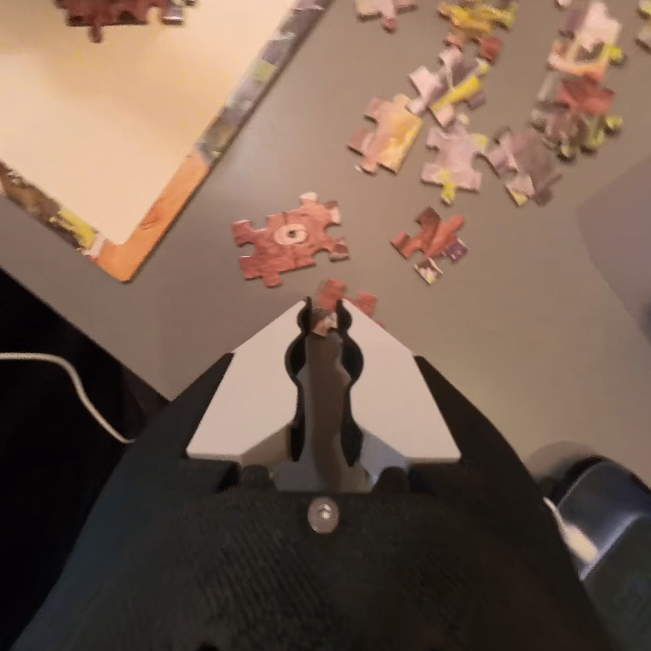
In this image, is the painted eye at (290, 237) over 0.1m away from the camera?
yes
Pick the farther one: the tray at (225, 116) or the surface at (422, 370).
The tray at (225, 116), I'd say.
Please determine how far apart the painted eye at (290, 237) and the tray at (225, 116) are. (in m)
Straight line: 0.080m.
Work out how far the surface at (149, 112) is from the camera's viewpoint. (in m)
Close to 0.159m.
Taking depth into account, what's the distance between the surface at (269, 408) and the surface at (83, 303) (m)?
It comes to 0.159m.
